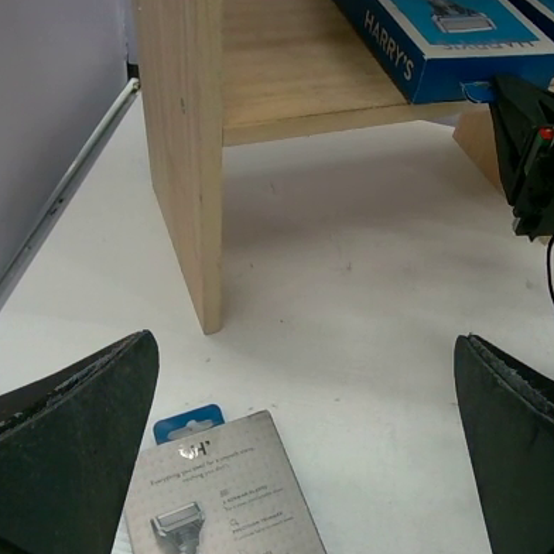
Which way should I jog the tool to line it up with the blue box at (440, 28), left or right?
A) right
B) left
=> A)
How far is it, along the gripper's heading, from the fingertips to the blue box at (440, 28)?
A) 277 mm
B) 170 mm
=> A)
